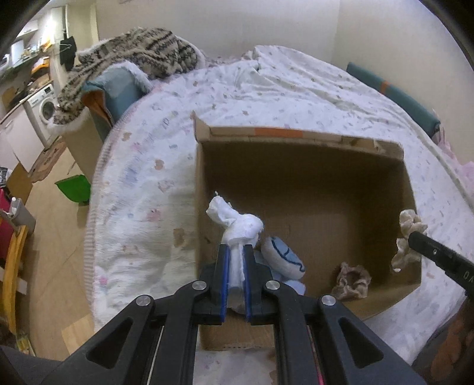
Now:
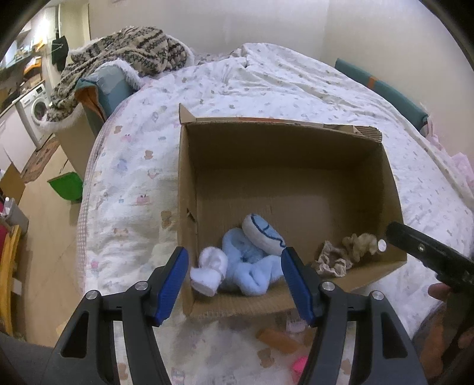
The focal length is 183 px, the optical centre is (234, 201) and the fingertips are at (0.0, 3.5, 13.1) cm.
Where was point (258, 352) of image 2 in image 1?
[270, 373]
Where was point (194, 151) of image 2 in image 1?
[209, 168]
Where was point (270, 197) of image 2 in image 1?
[290, 216]
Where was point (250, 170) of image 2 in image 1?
[269, 187]
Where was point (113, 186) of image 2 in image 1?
[121, 199]
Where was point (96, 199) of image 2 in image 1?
[104, 213]
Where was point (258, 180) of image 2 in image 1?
[277, 198]
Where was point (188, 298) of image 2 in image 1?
[207, 331]
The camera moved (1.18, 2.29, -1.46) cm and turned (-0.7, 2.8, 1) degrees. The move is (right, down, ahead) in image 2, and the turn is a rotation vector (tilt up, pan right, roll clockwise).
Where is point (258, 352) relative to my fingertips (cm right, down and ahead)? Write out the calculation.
In image 1: (270, 373)
Lens distortion: too large to triangulate
Depth by eye: about 16.3 cm
Right of the camera: about 2.8 cm
Down from the camera: about 18.2 cm
Offset = (right, down, depth) - fingertips = (2.8, 18.2, 16.3) - (0.0, 3.5, 13.1) = (2.8, 14.7, 3.2) cm
Would the fingertips close on that exact spot? no
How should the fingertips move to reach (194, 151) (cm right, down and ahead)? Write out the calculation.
In image 1: (209, 168)
Lens distortion: too large to triangulate
Depth by eye: about 21.3 cm
Right of the camera: about -4.9 cm
Down from the camera: about -6.1 cm
Offset = (right, down, depth) - fingertips = (-4.9, -6.1, 21.3) - (0.0, 3.5, 13.1) = (-4.9, -9.6, 8.2) cm
Would the fingertips close on that exact spot? no
